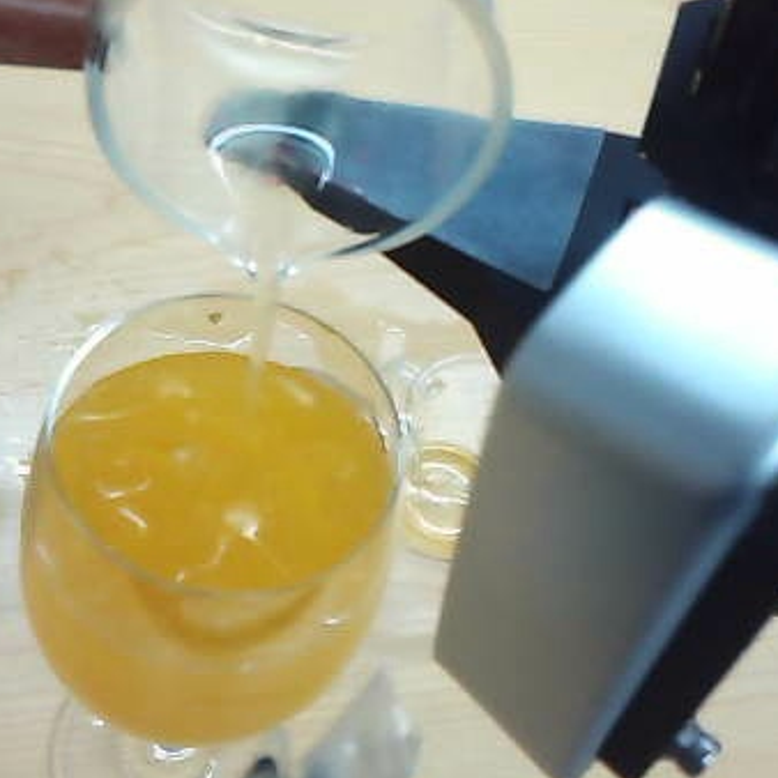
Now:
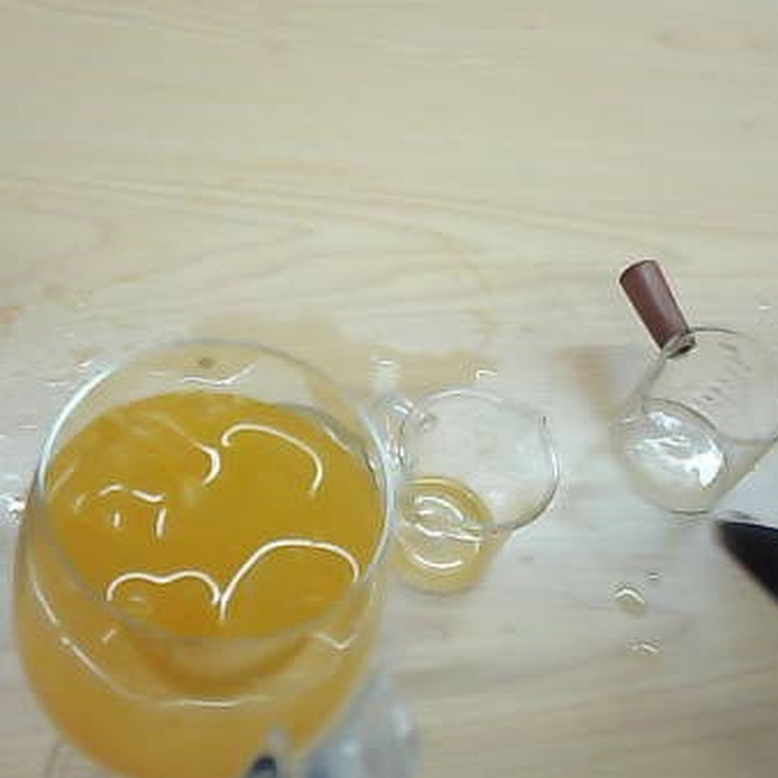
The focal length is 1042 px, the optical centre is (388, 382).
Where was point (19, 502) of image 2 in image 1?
[25, 466]
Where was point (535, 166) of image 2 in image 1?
hidden
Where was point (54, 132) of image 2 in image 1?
[58, 94]
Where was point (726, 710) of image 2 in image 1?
[730, 677]
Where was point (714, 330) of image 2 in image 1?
hidden
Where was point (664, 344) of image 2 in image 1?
hidden
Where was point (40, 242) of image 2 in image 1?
[44, 205]
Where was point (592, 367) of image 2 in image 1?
hidden
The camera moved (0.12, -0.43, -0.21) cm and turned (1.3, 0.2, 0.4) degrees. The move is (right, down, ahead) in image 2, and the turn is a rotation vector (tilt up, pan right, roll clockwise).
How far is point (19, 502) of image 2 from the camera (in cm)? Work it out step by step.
Same point in image 1: (25, 466)
Lens distortion: small
Corrected for the turn = (25, 466) rotated by (-1.3, -0.2, -0.4) degrees = (21, 493)
Shift in y = 493 - 502 = -9 px, too small to triangulate
Estimated depth ≈ 39.3 cm
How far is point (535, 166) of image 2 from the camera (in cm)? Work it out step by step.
Same point in image 1: hidden, so can't triangulate
Estimated depth ≈ 57.0 cm
